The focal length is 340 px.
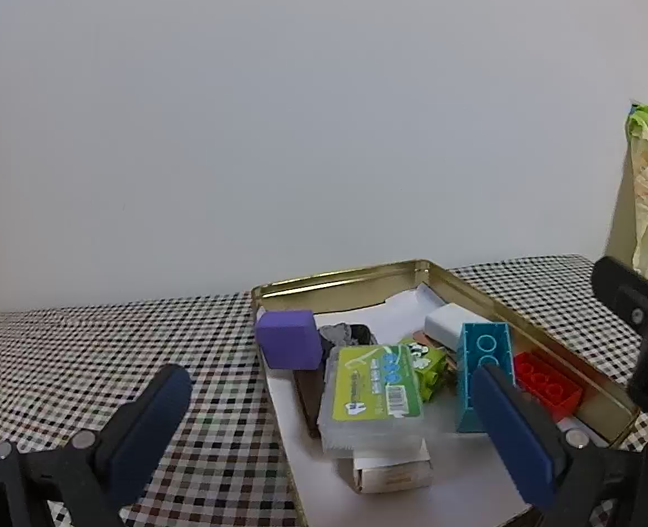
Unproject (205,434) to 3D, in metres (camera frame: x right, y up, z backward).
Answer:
(-0.088, -0.125, -0.215)

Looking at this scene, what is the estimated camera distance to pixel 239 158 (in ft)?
1.313

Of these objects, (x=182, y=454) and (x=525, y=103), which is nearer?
(x=182, y=454)

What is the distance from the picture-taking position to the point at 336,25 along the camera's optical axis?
341 millimetres

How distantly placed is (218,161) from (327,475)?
366mm

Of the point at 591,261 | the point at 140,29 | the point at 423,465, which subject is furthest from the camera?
the point at 591,261

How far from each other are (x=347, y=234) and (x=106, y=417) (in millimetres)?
348

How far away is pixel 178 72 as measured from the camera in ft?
1.161

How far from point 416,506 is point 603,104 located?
2.011 feet

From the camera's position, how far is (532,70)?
14.05 inches

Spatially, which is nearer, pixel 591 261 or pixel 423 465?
pixel 423 465

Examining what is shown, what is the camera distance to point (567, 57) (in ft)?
1.132

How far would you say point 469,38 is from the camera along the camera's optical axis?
0.344 m

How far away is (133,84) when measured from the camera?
0.353 metres

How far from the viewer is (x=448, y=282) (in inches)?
13.21

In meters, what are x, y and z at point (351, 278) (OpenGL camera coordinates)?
(0.029, -0.016, -0.359)

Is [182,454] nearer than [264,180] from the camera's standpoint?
Yes

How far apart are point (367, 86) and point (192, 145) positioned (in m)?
0.230

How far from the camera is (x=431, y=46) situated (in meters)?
0.351

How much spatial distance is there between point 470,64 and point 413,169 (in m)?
0.168

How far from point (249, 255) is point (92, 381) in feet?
0.839

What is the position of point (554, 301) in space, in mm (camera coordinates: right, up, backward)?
(284, -46, -347)

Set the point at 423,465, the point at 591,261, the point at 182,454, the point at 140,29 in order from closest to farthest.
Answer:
the point at 423,465, the point at 182,454, the point at 140,29, the point at 591,261
